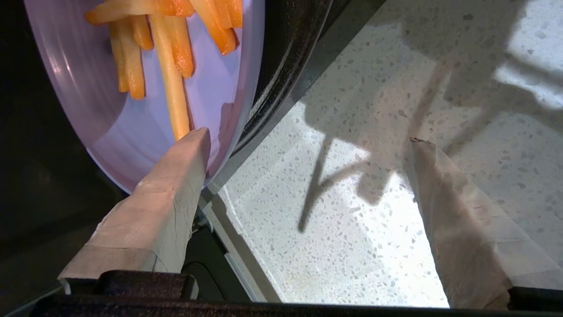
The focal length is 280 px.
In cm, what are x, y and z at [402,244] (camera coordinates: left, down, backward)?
(-7.6, 5.2, -17.7)

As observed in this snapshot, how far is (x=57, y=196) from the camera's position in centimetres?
20.8

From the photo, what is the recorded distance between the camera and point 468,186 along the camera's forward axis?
0.091m

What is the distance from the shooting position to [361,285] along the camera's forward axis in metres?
0.205

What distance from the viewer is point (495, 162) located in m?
0.134

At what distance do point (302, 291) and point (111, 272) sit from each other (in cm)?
20.9

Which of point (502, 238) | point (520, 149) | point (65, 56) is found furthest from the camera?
point (65, 56)

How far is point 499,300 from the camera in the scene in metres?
0.067

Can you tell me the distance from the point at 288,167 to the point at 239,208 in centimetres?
7.5

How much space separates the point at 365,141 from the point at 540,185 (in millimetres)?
83

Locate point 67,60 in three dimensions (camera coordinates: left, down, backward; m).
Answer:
(0.145, -0.068, -0.191)

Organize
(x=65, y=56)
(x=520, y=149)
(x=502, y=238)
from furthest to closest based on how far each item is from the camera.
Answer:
(x=65, y=56) > (x=520, y=149) > (x=502, y=238)

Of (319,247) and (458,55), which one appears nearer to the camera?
(458,55)

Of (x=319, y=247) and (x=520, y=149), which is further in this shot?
(x=319, y=247)

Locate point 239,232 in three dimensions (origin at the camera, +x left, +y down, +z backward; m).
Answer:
(0.040, 0.068, -0.271)

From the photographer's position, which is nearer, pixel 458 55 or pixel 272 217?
pixel 458 55

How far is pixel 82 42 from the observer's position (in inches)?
7.54

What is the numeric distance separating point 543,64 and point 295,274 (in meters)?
0.212

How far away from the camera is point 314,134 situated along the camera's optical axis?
0.190 m

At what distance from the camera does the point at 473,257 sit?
0.077 meters

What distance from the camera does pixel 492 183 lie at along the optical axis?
0.137 m

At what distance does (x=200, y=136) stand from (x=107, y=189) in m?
0.163
